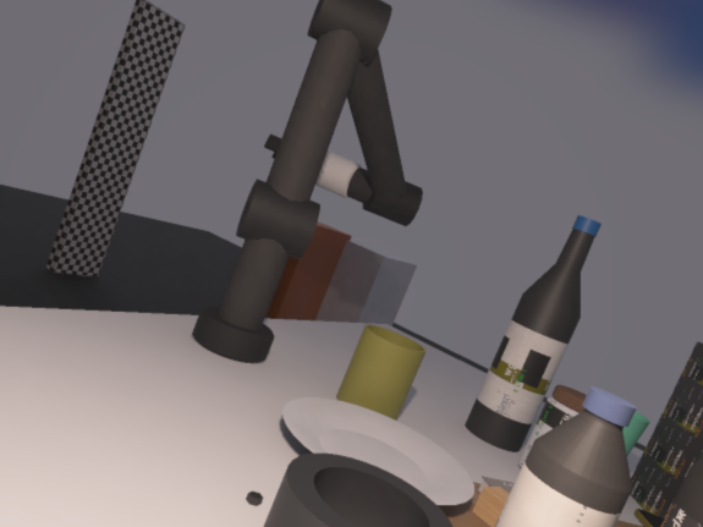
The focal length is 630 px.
Query: How far is the block at [490, 504] from where the picture was taken? Report lengths in inches. Digits only.
Result: 20.9
Query: Report the depth value at the box at [695, 422]. Report lengths in inches. Digits only.
Result: 28.7
Query: Which of these two is further from the camera: the point at [171, 512], the point at [408, 435]?
Result: point at [408, 435]
Query: How far is the point at [50, 495] away from the block at [490, 504]? Report lengths in inches. Digits only.
Result: 13.8
Query: the depth at the bottle at [556, 521]? Report lengths in inches. Digits only.
Result: 14.8
Query: Estimate the camera's range to the point at [536, 431]. Report lengths in inches. Digits only.
Result: 27.7
Query: Tell me the distance from the viewpoint to the point at [322, 228]. Report lengths in inches. Digits only.
Result: 116.7
